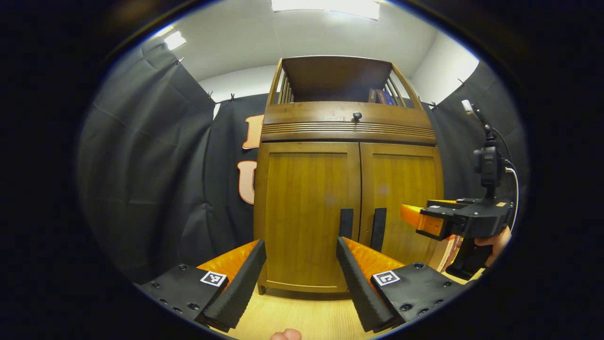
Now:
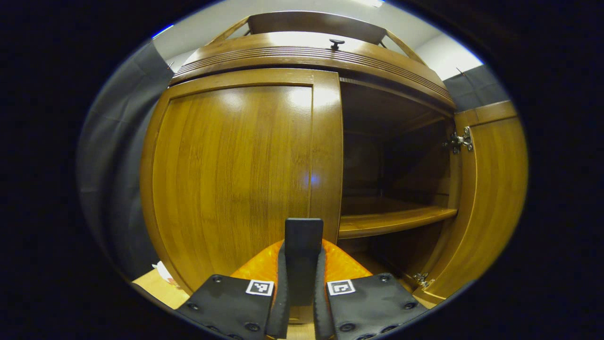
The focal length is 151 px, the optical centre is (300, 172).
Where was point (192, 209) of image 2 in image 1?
[283, 216]
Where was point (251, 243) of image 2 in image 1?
[313, 231]
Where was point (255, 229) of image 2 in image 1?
[316, 224]
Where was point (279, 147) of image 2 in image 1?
[327, 188]
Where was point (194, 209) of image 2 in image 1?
[284, 216]
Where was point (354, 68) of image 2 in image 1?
[364, 138]
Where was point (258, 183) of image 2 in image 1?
[318, 204]
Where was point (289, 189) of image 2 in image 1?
[332, 206]
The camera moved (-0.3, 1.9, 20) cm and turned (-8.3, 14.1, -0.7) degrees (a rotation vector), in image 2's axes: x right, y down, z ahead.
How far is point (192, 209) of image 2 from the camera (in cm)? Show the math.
Match in image 1: (283, 216)
Lens distortion: too large to triangulate
Depth by eye ≈ 13.4 cm
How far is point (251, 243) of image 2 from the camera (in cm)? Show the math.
Match in image 1: (313, 231)
Lens distortion: too large to triangulate
Depth by eye ≈ 13.8 cm
